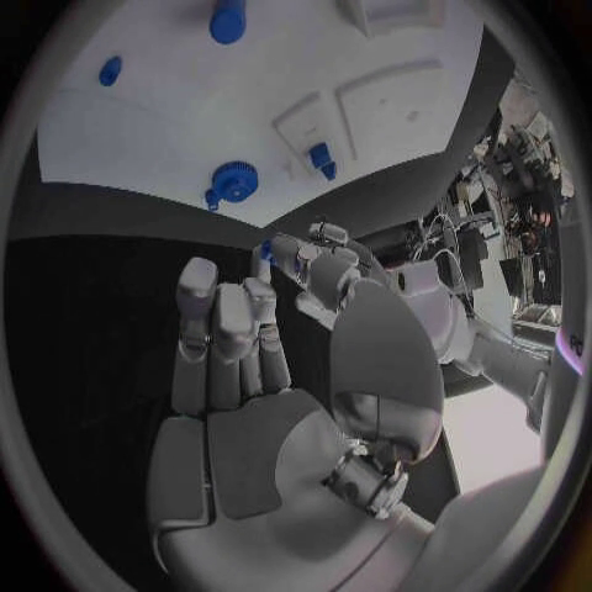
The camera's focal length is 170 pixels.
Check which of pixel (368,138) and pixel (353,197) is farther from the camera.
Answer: pixel (353,197)
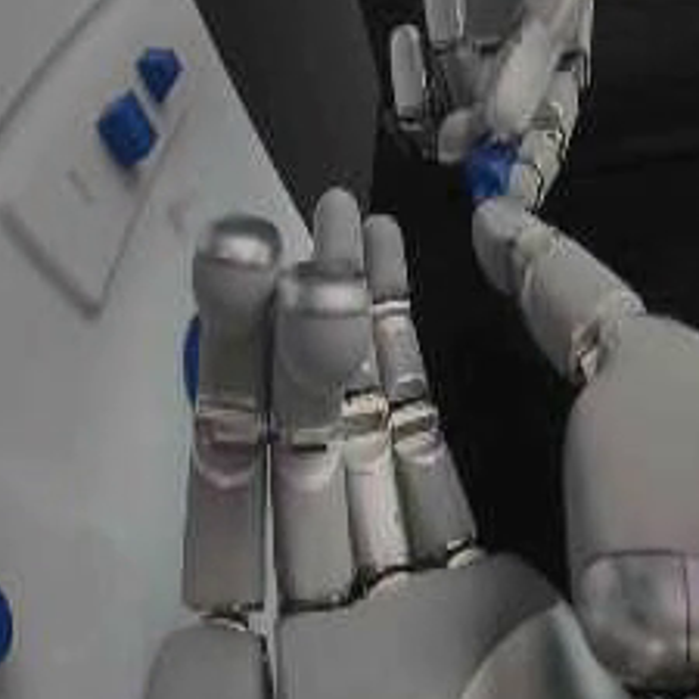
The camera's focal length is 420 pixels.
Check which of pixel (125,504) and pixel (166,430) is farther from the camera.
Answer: pixel (166,430)
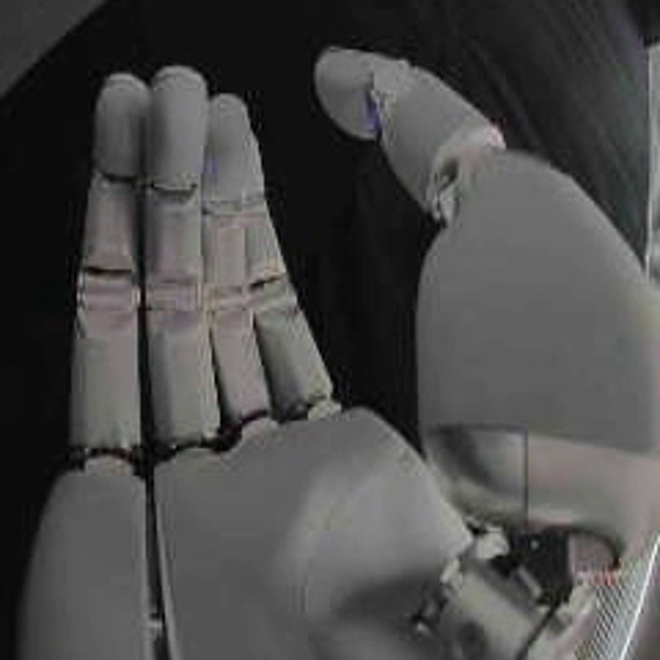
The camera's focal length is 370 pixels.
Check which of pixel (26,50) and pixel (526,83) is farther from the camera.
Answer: pixel (526,83)
